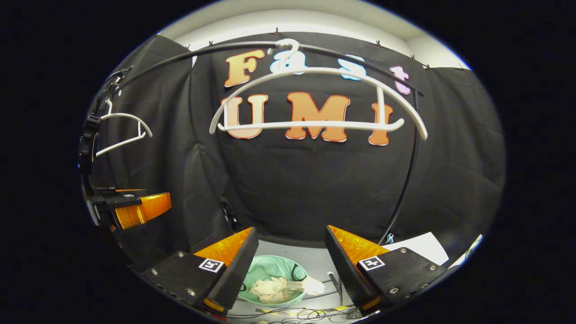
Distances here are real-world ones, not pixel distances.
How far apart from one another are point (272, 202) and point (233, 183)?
15.26 inches

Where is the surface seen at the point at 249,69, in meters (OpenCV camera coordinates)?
(-0.278, -0.757, 0.744)

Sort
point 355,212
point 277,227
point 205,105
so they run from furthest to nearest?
point 277,227, point 355,212, point 205,105

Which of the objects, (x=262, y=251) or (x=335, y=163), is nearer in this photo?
(x=335, y=163)

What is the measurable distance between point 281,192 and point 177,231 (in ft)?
2.846

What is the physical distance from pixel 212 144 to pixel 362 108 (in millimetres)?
1134

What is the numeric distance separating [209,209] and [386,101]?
64.50 inches

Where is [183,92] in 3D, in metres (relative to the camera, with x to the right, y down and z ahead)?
(-0.804, -0.634, 0.715)

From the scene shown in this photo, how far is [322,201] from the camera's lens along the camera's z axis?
100.6 centimetres

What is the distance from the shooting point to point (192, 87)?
772mm

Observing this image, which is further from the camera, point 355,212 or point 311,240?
point 311,240

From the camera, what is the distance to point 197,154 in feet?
3.083

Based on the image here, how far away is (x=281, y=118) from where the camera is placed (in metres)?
0.839

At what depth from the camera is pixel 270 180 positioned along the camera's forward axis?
1.002 m

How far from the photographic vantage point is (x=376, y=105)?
743 millimetres

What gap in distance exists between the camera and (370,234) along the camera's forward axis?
1.105 meters

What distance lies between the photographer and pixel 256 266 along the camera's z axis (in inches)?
23.96

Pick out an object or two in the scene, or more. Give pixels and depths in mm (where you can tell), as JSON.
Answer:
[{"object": "thin black curved rail", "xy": [180, 56]}, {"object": "white plastic clothes hanger", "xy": [314, 72]}, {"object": "white sheet", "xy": [416, 247]}, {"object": "black cloth wall", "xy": [314, 180], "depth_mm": 952}]
